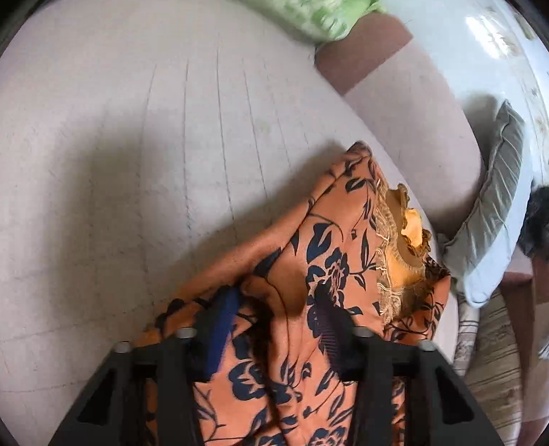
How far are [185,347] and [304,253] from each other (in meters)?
0.09

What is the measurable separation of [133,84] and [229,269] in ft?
0.53

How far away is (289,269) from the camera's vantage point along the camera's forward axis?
0.395ft

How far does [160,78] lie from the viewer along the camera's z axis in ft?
0.44

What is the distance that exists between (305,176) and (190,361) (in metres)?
0.19

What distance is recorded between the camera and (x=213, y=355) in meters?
0.06

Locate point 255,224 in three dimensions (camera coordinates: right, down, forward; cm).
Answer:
(-1.4, 0.1, 16.4)

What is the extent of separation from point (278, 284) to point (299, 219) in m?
0.05

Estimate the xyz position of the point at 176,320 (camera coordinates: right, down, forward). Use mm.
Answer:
(-46, 46, 89)

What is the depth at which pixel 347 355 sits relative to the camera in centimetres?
6.4

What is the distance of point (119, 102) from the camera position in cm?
11.3

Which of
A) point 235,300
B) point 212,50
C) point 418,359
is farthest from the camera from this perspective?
point 212,50

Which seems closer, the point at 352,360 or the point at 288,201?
the point at 352,360

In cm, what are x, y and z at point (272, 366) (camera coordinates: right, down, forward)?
(-0.1, 7.6, 9.9)

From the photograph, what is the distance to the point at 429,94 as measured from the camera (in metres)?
0.23

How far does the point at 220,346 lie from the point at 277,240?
0.07m

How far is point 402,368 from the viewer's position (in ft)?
0.17

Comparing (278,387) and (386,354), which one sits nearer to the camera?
(386,354)

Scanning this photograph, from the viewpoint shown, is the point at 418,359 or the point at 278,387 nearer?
the point at 418,359

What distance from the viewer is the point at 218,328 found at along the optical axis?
7.3 cm

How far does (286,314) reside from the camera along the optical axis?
0.10 meters

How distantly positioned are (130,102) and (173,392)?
175mm

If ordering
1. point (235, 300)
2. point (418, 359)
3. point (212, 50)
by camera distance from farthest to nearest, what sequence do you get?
point (212, 50) → point (235, 300) → point (418, 359)
